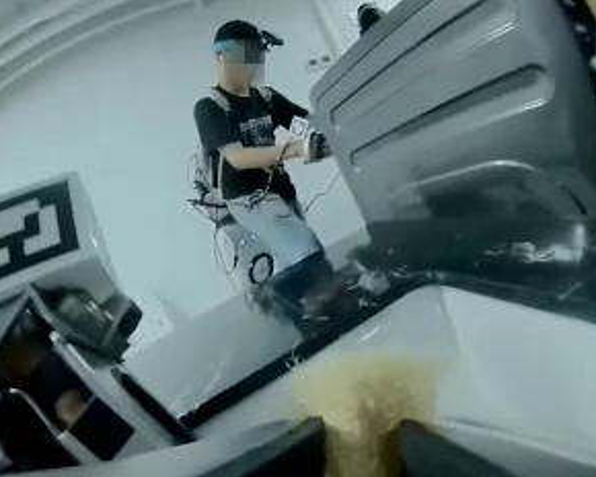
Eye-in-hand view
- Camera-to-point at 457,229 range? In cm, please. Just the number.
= 30.0
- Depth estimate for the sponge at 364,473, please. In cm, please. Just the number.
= 8.9
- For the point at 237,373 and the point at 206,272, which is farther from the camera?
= point at 206,272
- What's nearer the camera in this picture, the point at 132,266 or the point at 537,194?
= point at 537,194
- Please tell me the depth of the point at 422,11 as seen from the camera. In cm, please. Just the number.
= 35.5
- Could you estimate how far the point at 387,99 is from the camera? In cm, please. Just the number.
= 48.4
